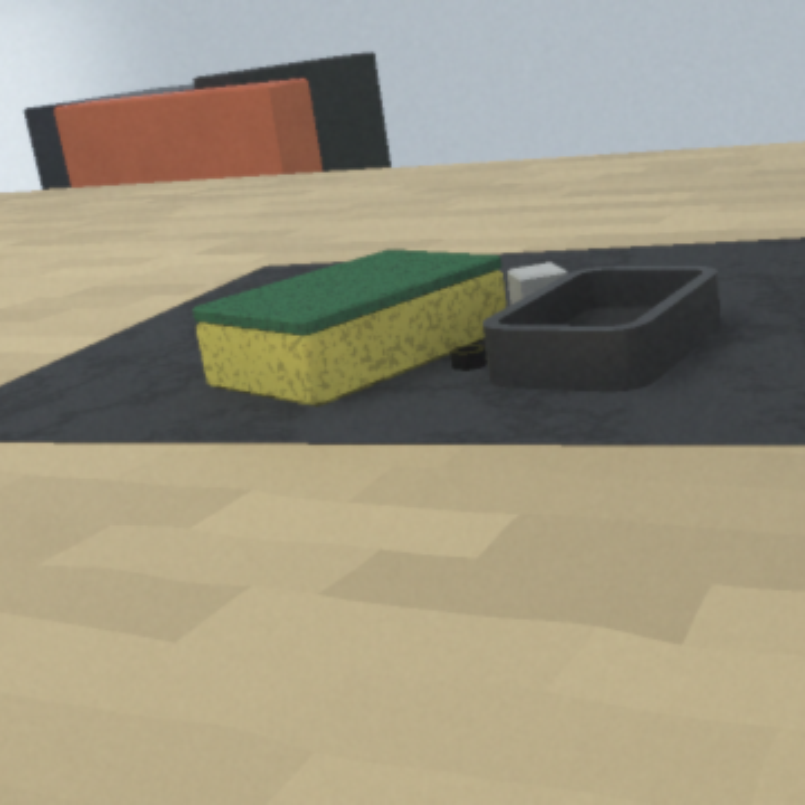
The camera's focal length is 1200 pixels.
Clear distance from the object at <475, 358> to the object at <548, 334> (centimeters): 0.9
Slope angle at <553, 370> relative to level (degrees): 90
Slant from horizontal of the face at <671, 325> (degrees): 89
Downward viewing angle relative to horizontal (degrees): 17
